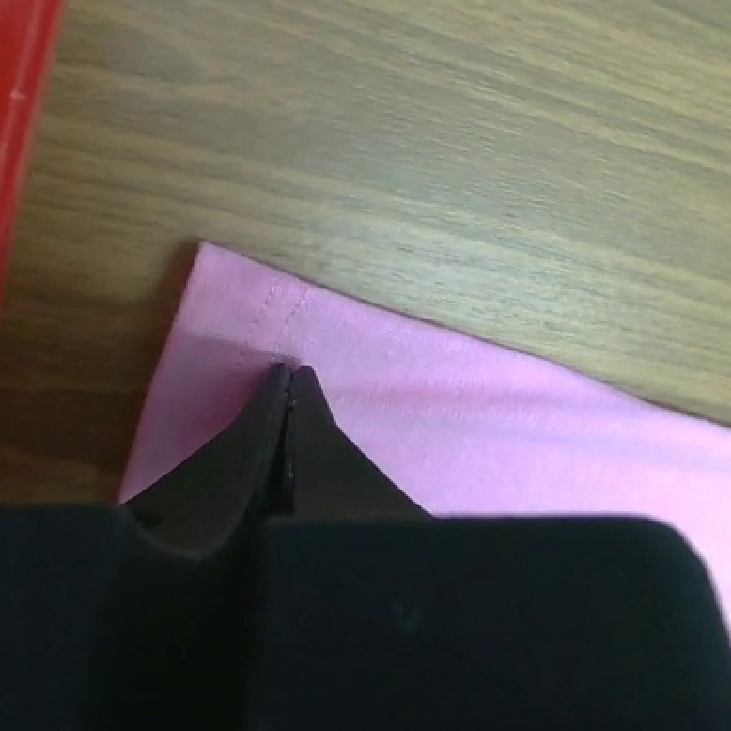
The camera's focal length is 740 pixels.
How far does the pink cloth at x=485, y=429 sit to either side of the jaws, in centimeters? Return JSON. Positive means right.
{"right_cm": 4.4}
